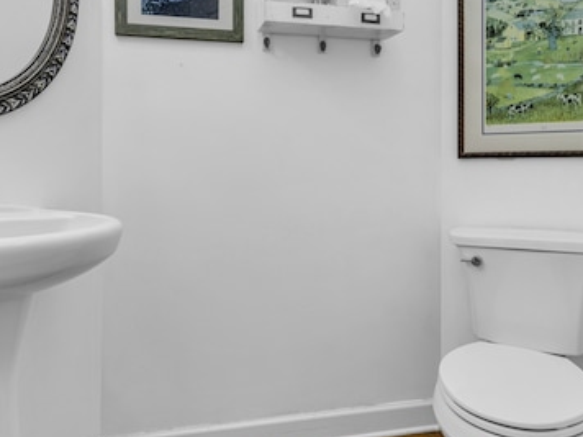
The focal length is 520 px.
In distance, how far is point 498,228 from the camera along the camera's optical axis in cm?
185

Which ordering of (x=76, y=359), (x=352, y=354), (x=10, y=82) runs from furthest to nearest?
(x=352, y=354) → (x=76, y=359) → (x=10, y=82)

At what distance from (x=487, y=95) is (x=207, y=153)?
1.01 metres

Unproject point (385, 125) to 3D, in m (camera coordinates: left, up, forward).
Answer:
(-0.34, 0.35, 1.92)

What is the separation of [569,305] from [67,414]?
60.9 inches

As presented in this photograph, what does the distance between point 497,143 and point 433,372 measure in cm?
89

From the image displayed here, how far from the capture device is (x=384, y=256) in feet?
6.45

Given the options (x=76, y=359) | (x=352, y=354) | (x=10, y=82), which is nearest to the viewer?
(x=10, y=82)

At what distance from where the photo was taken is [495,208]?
1889 mm

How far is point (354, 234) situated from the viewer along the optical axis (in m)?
1.93

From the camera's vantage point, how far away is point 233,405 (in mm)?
1869

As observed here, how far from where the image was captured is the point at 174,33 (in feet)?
5.51

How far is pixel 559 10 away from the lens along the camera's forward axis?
1.71 metres

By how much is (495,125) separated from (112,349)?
1519 millimetres

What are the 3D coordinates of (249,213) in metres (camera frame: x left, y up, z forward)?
(0.15, 0.02, 1.83)

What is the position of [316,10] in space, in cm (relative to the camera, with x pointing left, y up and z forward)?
(-8, 68, 168)

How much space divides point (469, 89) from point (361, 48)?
0.42 meters

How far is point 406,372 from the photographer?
2.03 meters

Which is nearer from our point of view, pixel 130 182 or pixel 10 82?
pixel 10 82

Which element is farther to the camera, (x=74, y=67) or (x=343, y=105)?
(x=343, y=105)

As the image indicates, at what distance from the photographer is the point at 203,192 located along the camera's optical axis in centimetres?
177

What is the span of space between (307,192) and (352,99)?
379mm
